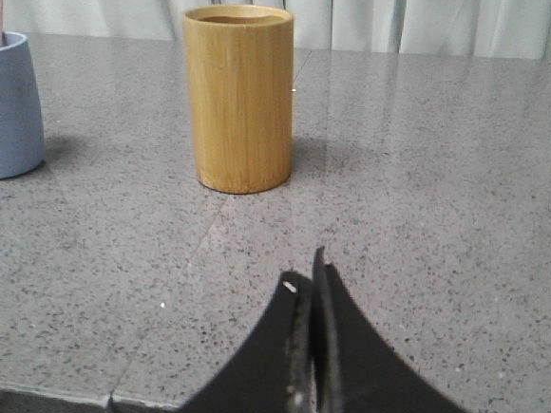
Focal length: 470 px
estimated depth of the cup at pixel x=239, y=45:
0.312 metres
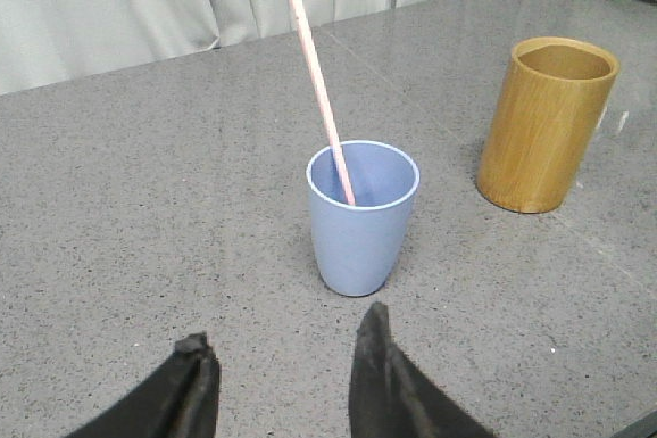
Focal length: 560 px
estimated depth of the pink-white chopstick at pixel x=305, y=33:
0.351 metres
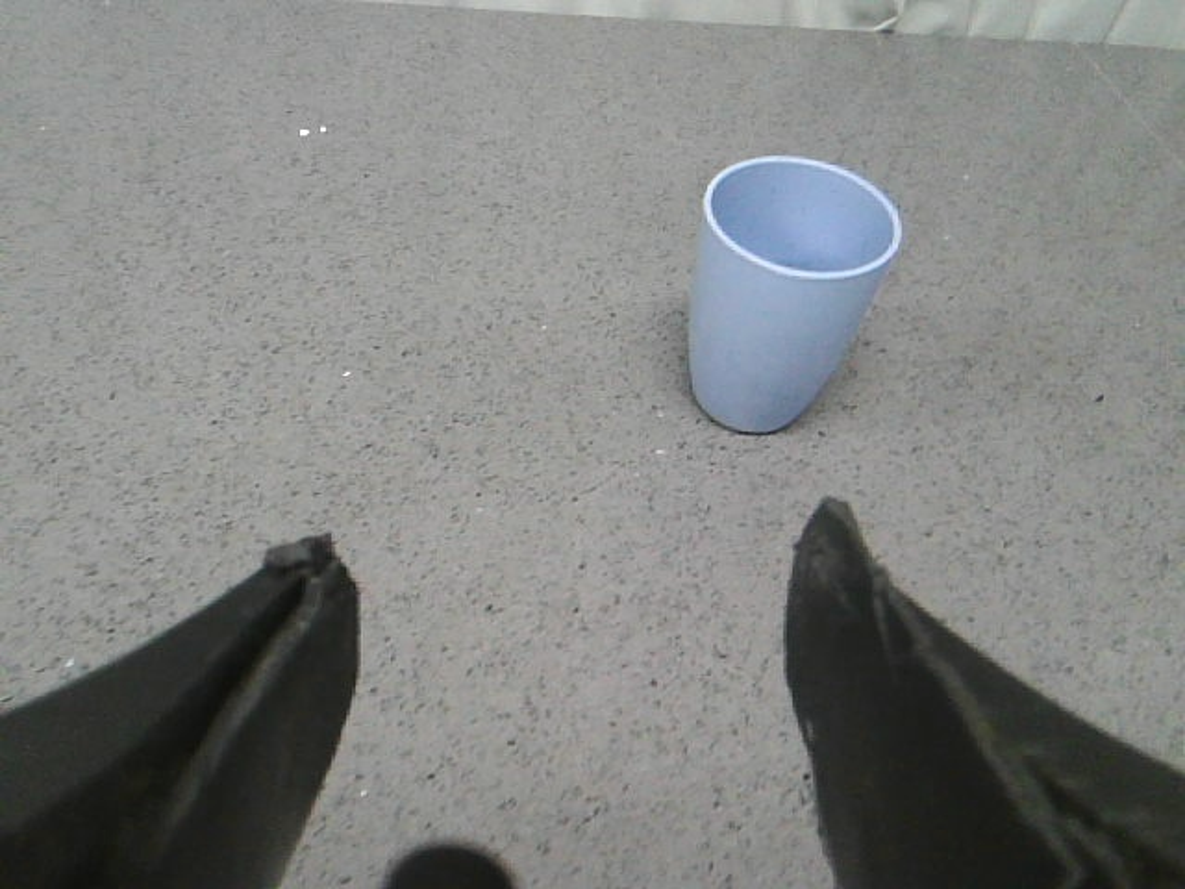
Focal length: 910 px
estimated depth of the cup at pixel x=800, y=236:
0.405 metres
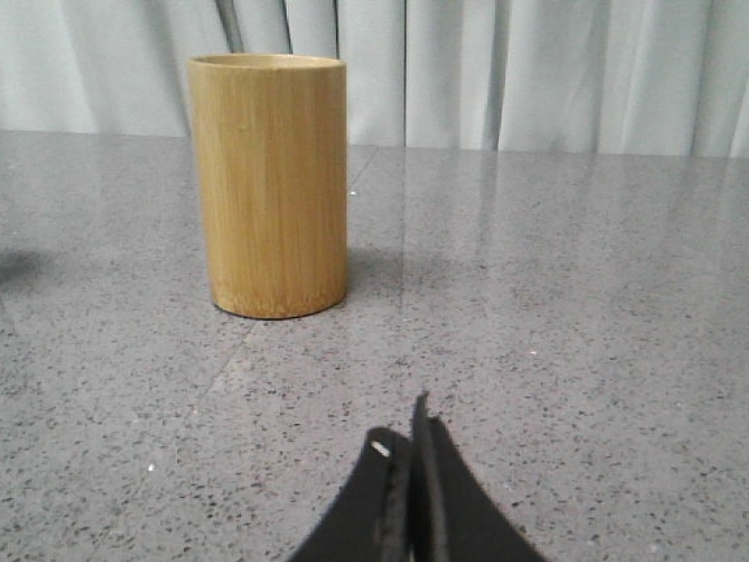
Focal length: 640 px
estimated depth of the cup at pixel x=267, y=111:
0.305 metres
